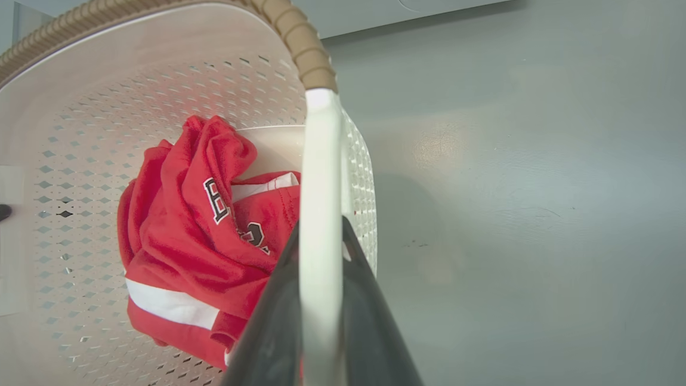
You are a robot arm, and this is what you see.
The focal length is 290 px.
- Depth of the spot at (11, 209) from the viewer?
- ~21.4 centimeters.
- Using depth, how far is the spot at (535, 31) from the spot at (652, 64)?
- ~13.9 centimeters.
- How long would a straight line from the spot at (478, 361) to the spot at (557, 285) be?
- ~13.1 centimeters.
- What is the distance between the camera and the spot at (652, 64)?
- ~33.2 centimeters.
- the camera and the spot at (519, 147) more than 70 centimeters apart? (yes/no)
- No.
- I'd like the distance from the camera to the spot at (478, 361).
- ~36.2 centimeters.
- The spot at (535, 31) is less than 10 centimeters from camera, true? (yes/no)
- No.
- Estimate depth: the spot at (557, 285).
- ~34.8 centimeters.
